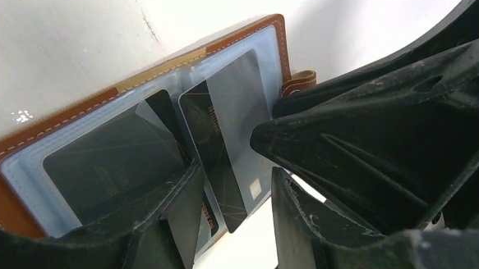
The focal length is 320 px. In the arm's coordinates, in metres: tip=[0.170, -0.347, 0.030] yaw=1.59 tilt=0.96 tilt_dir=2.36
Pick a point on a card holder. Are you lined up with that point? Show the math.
Card holder: at (2, 207)
Where the gripper would land if lowered vertically: (212, 161)
Gap right in the image ≈ -0.086 m
Gap up in the image ≈ 0.006 m (measured in the arm's xy plane; from this camera angle, the point appears below the landing spot)
Image right, in the arm's axes = (cos(yaw), sin(yaw)) = (cos(1.59), sin(1.59)) = (-0.019, 1.000)
Image up, in the arm's axes = (-sin(yaw), cos(yaw)) = (-1.000, -0.019)
Move = gap right × image right + gap up × image up = -0.086 × (-0.019, 1.000) + 0.006 × (-1.000, -0.019) = (-0.004, -0.086) m
Goal = tip + move = (0.170, -0.347) + (-0.004, -0.086) = (0.166, -0.433) m
Length of the move = √((-0.004)² + (-0.086)²) = 0.086 m
Lined up (within 0.02 m)? 0.086 ≥ 0.02, so no
